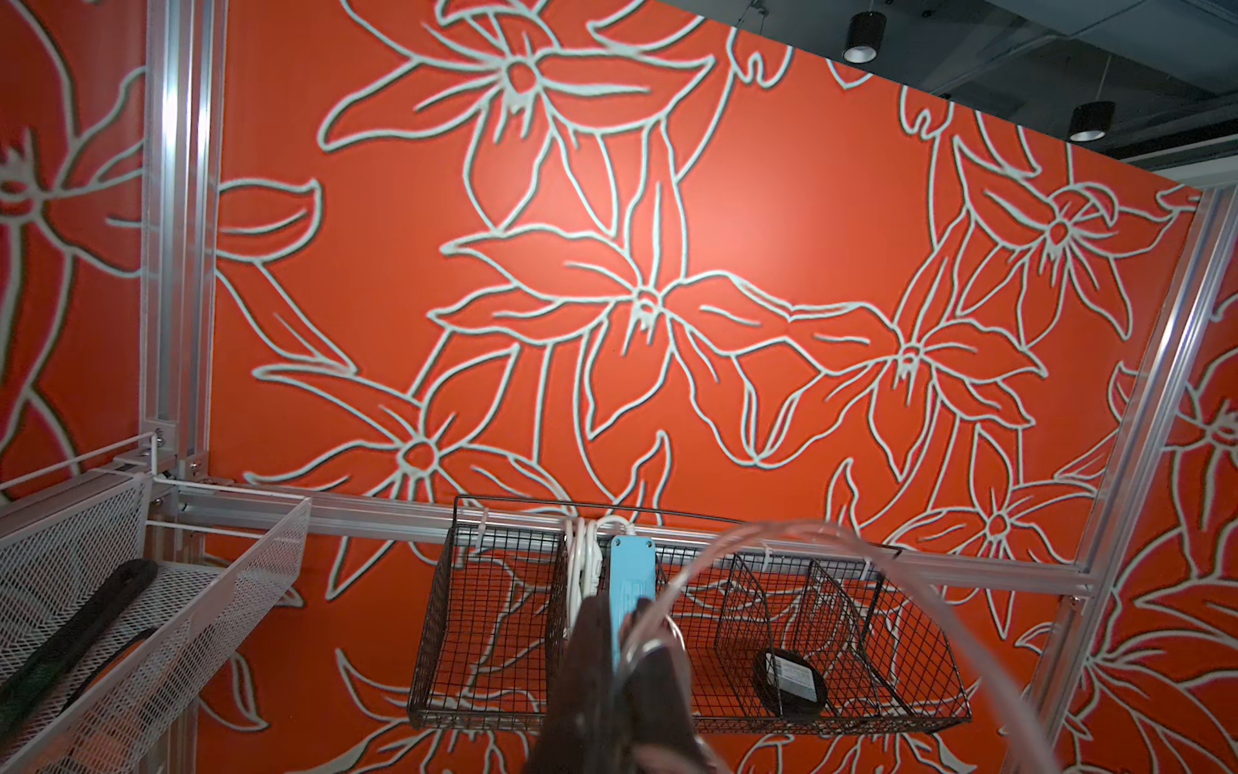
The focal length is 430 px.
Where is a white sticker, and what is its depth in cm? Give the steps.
Location: (793, 675)
Edge pixels: (767, 668), (814, 686)
Size in the image = sqrt((814 - 767)^2 + (686 - 668)^2) = 50 px
Real size: about 5.7 cm
Depth = focal length * real size / size in the image = 430 * 5.7 / 50 = 49.0 cm
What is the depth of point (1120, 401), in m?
0.63
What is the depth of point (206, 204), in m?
0.37
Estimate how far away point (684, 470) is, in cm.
53.3
